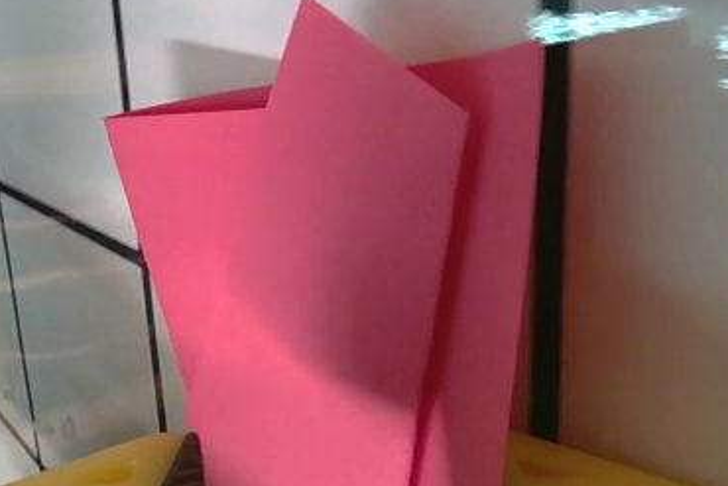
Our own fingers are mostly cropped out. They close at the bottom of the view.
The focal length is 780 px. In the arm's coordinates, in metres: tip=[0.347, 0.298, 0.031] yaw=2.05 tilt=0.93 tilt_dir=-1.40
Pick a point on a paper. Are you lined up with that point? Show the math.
Paper: at (302, 205)
Where the gripper would land if it went straight down: (356, 455)
Error right in the image ≈ -0.005 m
Error up in the image ≈ 0.031 m
Image right, in the arm's axes = (cos(yaw), sin(yaw)) = (cos(2.05), sin(2.05)) = (-0.461, 0.887)
Image up, in the arm's axes = (-sin(yaw), cos(yaw)) = (-0.887, -0.461)
Move = error right * image right + error up * image up = -0.005 * (-0.461, 0.887) + 0.031 * (-0.887, -0.461) = (-0.025, -0.019) m
Target = tip + move = (0.347, 0.298) + (-0.025, -0.019) = (0.322, 0.279) m
Distance to move = sqrt((-0.025)^2 + (-0.019)^2) = 0.031 m
Lined up (within 0.02 m)? 0.031 >= 0.02, so no
